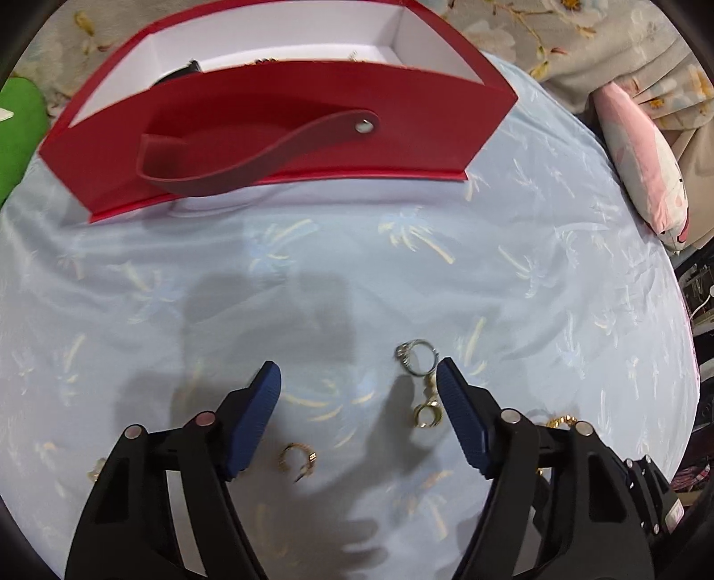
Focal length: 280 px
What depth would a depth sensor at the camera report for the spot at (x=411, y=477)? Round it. roughly 12 centimetres
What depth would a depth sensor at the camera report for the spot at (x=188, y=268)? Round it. roughly 14 centimetres
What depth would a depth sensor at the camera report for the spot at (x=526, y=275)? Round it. roughly 18 centimetres
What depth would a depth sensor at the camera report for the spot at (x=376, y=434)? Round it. roughly 13 centimetres
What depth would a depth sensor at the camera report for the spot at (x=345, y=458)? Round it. roughly 12 centimetres
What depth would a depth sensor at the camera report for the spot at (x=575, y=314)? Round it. roughly 18 centimetres
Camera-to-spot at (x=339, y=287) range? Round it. roughly 15 centimetres
